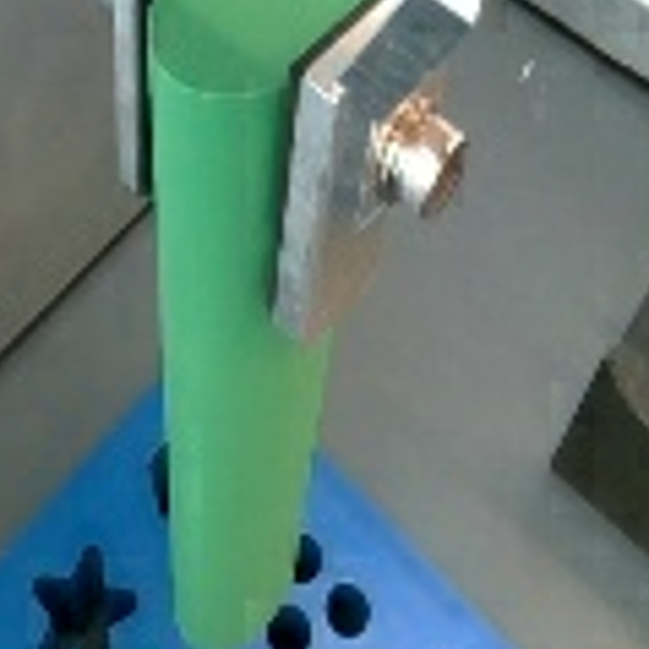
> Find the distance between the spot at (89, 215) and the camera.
48.7 centimetres
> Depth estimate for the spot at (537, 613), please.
42.9 centimetres
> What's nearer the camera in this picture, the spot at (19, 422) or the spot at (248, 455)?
The spot at (248, 455)
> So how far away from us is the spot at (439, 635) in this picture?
36.4 centimetres
